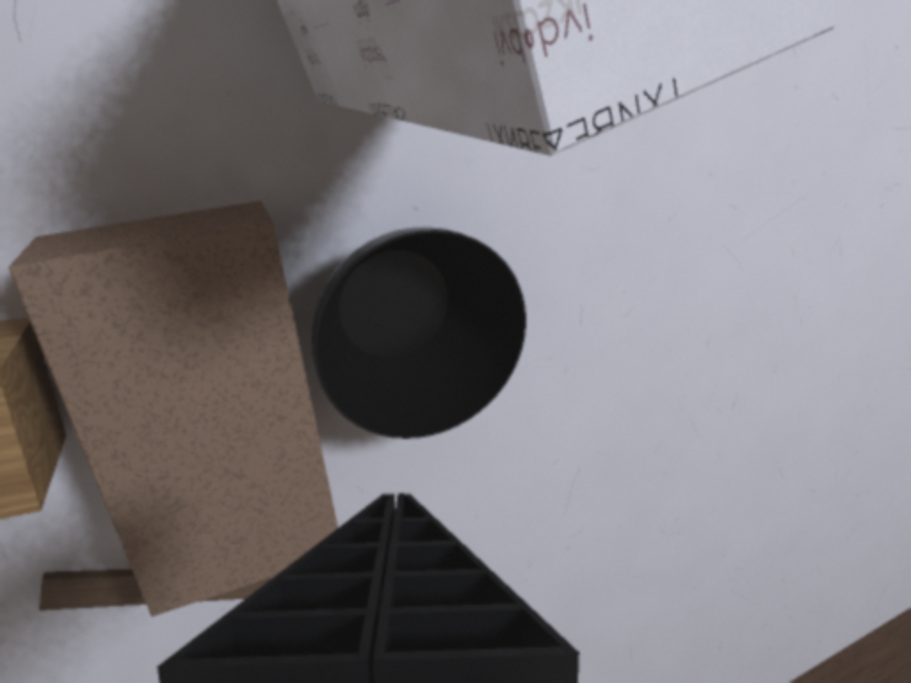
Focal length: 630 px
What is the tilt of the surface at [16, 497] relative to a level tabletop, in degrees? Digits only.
0
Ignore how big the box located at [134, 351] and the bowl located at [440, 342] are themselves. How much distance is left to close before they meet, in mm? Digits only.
5
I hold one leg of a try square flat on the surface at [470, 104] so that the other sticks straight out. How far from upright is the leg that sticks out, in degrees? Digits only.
90
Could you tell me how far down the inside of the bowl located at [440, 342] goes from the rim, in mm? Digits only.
57
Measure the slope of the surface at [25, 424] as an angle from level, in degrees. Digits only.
90
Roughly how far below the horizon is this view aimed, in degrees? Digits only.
59
